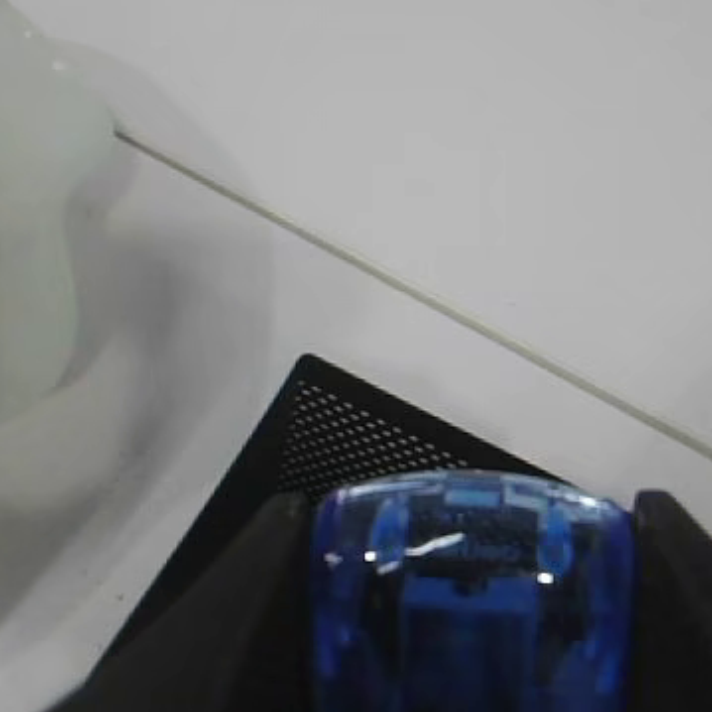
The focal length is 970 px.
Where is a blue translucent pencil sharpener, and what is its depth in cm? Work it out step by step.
Pixel: (471, 593)
Edges: (314, 647), (625, 654)
Size in the image = √((625 − 314)² + (654 − 647)²) = 311 px
Actual size ≈ 3.3 cm
Distance = focal length × actual size ÷ size in the image = 970 × 3.3 ÷ 311 = 10.3 cm
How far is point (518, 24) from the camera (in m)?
0.393
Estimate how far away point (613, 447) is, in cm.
29.5
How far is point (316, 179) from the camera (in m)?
0.328
